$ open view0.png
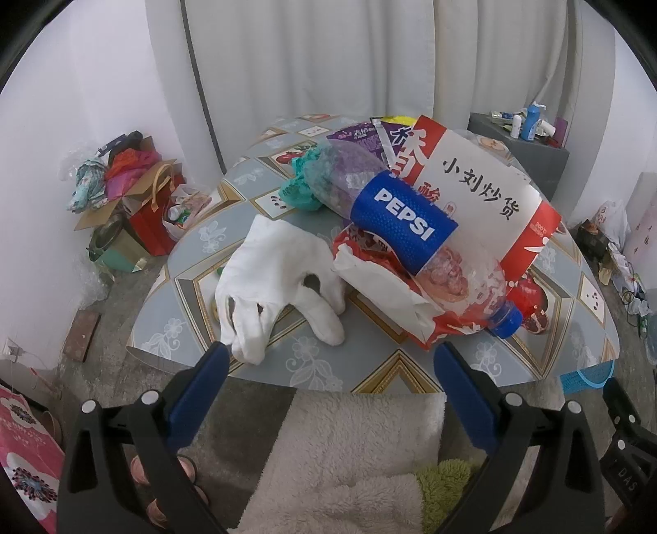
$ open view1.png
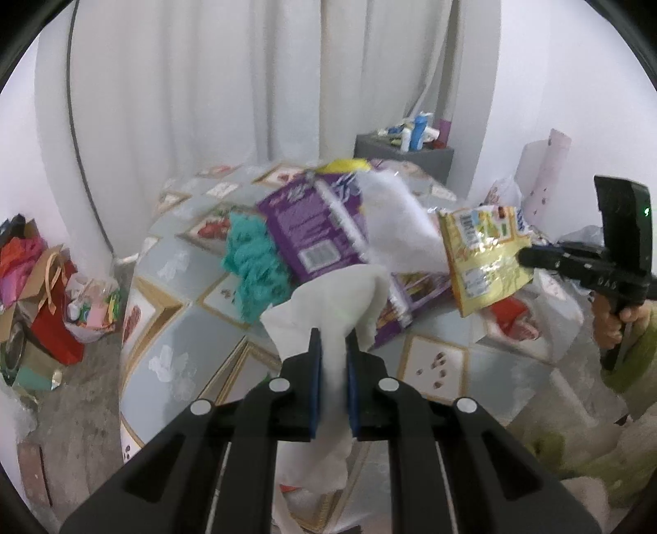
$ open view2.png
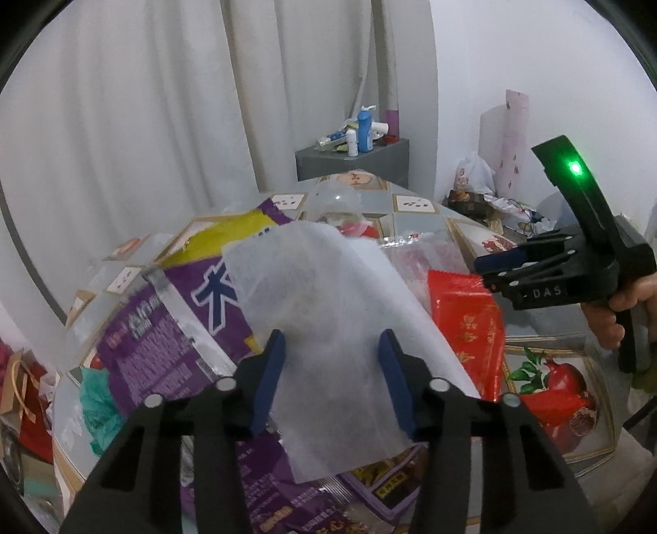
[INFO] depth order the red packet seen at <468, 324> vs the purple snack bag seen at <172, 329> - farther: the red packet
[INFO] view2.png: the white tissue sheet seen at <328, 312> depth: 12.2 cm
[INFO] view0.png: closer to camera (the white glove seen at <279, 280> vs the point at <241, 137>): the white glove seen at <279, 280>
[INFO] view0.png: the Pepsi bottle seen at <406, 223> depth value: 18.5 cm
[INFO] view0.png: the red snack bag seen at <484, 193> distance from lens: 18.6 cm
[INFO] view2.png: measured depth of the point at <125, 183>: 68.7 cm
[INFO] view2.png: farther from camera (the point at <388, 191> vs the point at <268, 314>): the point at <388, 191>
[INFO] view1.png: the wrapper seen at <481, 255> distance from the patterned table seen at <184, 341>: 27.5 cm
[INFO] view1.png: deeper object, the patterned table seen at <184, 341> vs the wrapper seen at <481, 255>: the patterned table
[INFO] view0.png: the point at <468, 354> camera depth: 18.4 cm
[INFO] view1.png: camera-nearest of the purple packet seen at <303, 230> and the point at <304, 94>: the purple packet seen at <303, 230>
